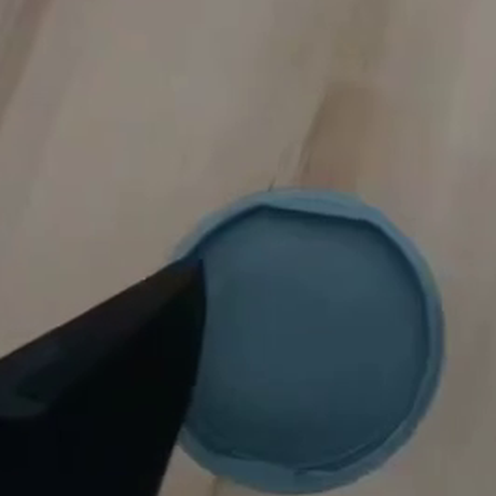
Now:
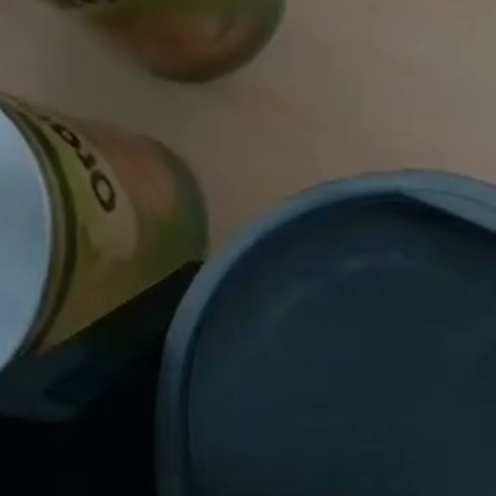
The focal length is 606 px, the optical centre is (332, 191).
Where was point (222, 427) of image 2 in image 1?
moved
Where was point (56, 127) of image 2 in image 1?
out of view
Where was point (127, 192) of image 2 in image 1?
out of view
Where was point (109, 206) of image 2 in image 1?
out of view
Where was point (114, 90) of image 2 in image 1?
out of view
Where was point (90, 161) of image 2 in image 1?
out of view
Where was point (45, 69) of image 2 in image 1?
out of view
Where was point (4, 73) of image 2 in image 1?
out of view
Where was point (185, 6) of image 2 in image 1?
out of view
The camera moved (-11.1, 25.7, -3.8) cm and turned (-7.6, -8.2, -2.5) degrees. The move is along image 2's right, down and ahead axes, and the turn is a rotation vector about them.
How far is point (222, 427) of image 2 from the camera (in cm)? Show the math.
Match in image 1: it moved, so can't triangulate
Depth by eye ~ 8.5 cm
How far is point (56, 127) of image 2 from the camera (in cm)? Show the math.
Match in image 1: out of view, so can't triangulate
Depth by eye ~ 13.3 cm
